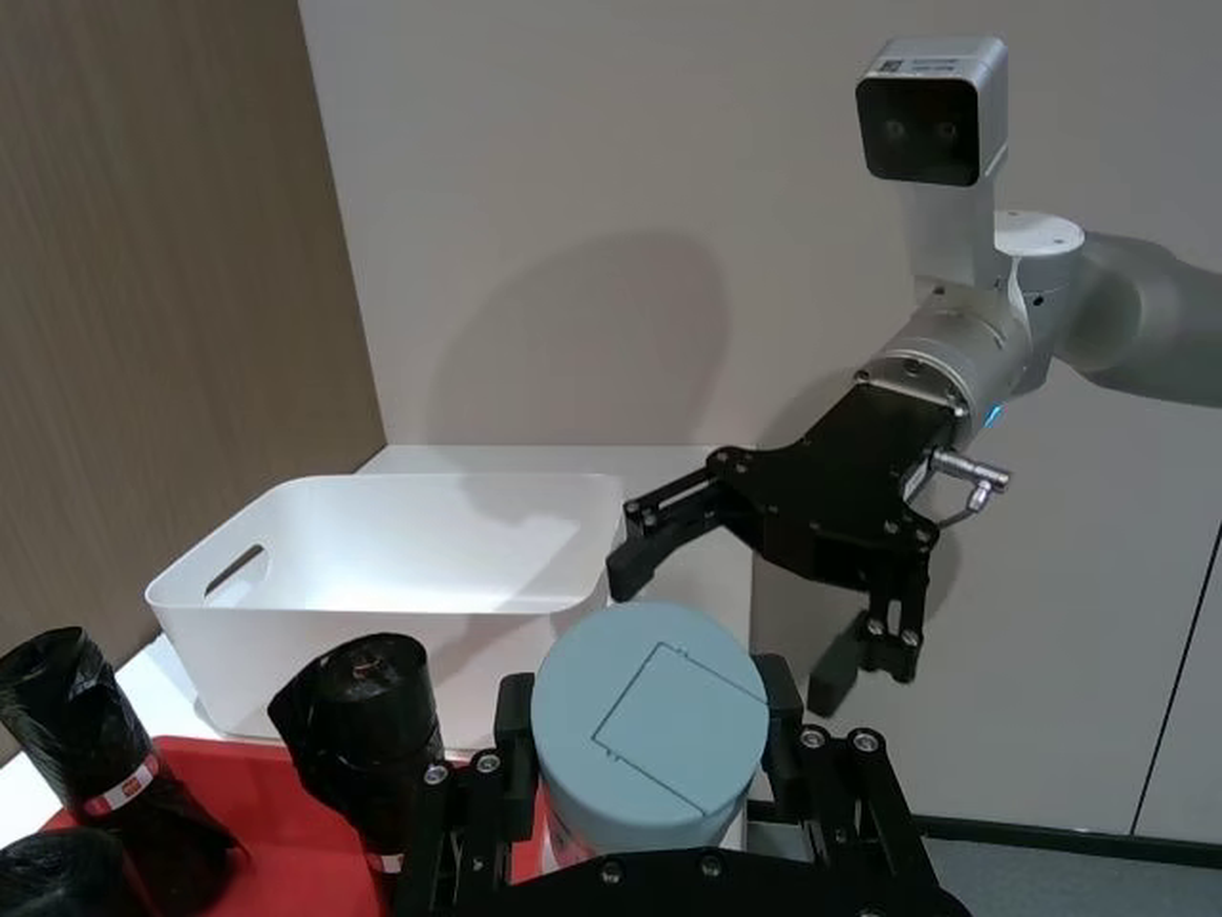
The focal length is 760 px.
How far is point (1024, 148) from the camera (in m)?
0.762
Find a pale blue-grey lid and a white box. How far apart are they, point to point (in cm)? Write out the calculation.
Pale blue-grey lid: at (646, 707), depth ≈ 15.8 cm
White box: at (478, 564), depth ≈ 64.4 cm
Gap across the image ≈ 13.1 cm
Depth gap = 64.4 - 15.8 = 48.6 cm
Straight-line distance = √(gap across the image² + depth gap²) = √(13.1² + 48.6²) = 50.3 cm
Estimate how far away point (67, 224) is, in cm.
54.9
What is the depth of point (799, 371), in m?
0.885
